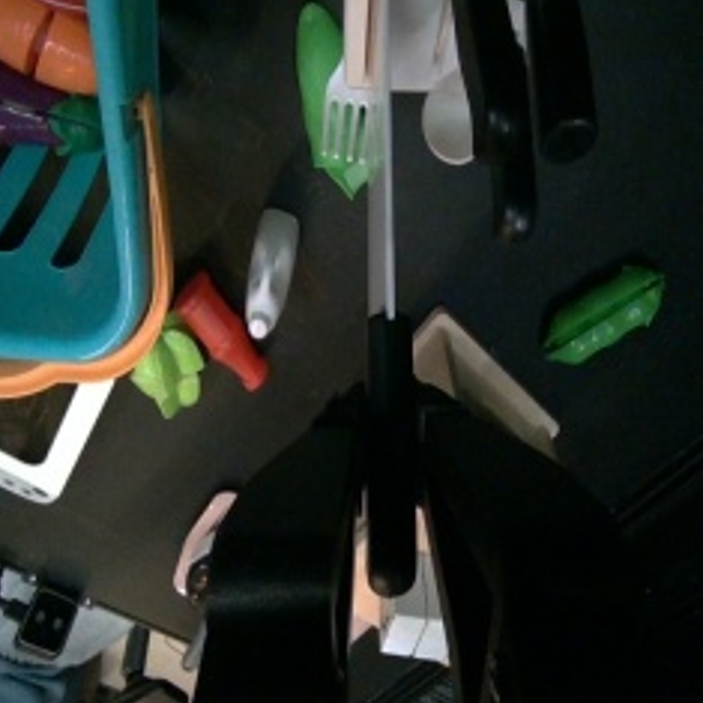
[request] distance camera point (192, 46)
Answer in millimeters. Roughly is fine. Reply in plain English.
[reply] I'd estimate 273 mm.
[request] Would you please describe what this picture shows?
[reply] A black gripper is over a dark tabletop scattered with toy food, utensils, small bottle-shaped items and a teal basket with an orange trim.
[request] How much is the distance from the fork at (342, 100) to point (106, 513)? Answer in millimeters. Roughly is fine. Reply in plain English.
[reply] Straight line: 389 mm.
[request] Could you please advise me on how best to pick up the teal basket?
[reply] Lift it by its orange handle.
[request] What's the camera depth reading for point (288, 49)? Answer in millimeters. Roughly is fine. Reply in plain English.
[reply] 274 mm, roughly.
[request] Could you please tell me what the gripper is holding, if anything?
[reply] The gripper is holding a knife by its black handle.
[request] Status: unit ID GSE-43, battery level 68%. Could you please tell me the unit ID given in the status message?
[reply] The unit ID is GSE-43.
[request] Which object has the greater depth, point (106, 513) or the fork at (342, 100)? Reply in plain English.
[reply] That would be point (106, 513).
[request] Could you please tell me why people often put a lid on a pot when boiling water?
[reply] A lid keeps heat in, so the water boils faster.
